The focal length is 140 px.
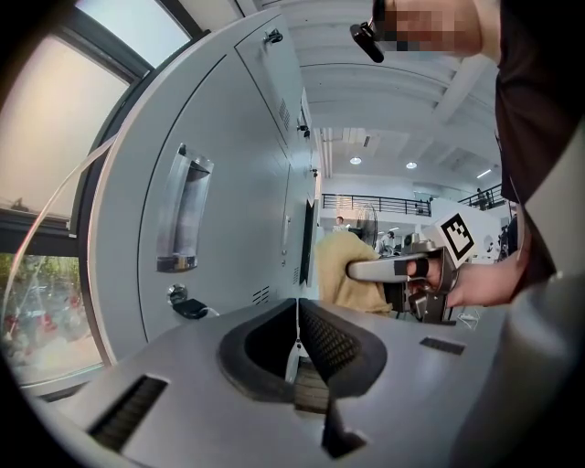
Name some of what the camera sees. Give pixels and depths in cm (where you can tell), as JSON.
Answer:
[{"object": "window", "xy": [46, 183]}, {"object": "key", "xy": [186, 306], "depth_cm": 8.6}]

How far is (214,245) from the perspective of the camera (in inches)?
5.53

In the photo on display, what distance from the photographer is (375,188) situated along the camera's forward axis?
499.3 cm

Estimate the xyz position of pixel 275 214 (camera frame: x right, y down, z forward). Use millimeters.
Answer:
(-42, -40, 303)

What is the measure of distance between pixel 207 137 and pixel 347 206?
569.0 cm

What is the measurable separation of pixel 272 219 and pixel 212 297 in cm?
19.0

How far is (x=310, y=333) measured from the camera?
0.281 feet

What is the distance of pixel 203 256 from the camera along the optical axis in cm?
12.6

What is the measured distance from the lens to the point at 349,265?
0.179 meters

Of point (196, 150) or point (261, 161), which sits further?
point (261, 161)

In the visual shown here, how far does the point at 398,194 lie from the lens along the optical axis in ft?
15.321

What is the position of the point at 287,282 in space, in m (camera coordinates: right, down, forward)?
(-0.022, 0.163, 0.428)

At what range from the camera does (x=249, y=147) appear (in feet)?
0.594

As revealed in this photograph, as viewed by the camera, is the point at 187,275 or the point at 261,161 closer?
the point at 187,275

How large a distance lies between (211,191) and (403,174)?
6.466m

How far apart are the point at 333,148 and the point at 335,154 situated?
0.273m

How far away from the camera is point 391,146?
3.562 m

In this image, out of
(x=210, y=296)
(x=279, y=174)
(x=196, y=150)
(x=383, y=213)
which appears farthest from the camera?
(x=383, y=213)
